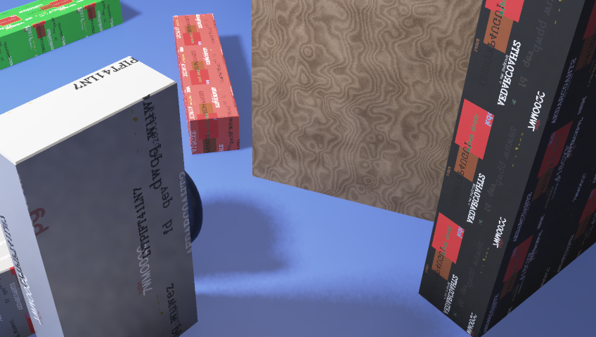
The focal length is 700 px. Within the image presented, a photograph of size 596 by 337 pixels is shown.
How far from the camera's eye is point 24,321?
0.447 meters

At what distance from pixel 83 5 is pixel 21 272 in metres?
0.444

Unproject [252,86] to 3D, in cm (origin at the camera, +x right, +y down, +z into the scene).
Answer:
(-3.4, -6.3, 53.4)

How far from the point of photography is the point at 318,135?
54.2 centimetres

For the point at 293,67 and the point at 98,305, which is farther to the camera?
the point at 293,67

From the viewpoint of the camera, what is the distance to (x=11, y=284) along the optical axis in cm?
42.5

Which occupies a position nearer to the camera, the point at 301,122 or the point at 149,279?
the point at 149,279

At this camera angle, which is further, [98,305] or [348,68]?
[348,68]

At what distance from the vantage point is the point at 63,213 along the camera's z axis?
332 mm

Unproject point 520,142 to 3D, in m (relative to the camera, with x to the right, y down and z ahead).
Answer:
(0.118, -0.014, 0.372)

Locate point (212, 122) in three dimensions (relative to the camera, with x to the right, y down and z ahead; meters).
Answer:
(-0.072, -0.039, 0.593)

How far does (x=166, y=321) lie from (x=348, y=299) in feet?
0.419

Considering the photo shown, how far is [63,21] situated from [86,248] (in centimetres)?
44.5

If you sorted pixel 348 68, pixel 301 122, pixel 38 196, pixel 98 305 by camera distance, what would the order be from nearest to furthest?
pixel 38 196, pixel 98 305, pixel 348 68, pixel 301 122

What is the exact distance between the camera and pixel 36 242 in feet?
1.074

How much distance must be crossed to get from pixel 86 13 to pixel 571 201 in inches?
20.96

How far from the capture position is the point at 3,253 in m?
0.427

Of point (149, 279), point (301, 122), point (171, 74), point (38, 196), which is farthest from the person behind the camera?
point (171, 74)

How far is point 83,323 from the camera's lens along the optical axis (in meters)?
0.379

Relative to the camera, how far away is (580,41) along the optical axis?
33.1 cm

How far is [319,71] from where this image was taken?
1.661ft

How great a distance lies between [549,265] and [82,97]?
0.335 m

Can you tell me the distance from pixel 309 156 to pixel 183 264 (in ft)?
0.545
